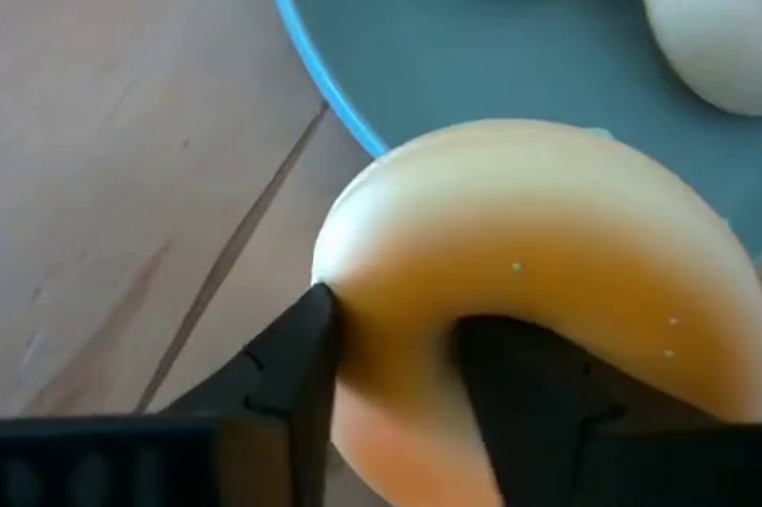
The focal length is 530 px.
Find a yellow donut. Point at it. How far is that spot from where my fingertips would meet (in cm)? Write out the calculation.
Where the fingertips would meet: at (406, 310), depth ~ 11.0 cm
Yellow donut: at (513, 219), depth ~ 8.0 cm
Ahead = object depth - fingertip depth = 8.0 - 11.0 = -3.0 cm
Right of the fingertips ~ 1.3 cm
Down from the fingertips ~ -1.9 cm
Straight-line distance = sqrt(ahead**2 + right**2 + down**2) = sqrt((-3.0)**2 + 1.3**2 + (-1.9)**2) = 3.8 cm
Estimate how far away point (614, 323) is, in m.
0.08
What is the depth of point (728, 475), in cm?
4.2
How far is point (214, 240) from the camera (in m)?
0.12
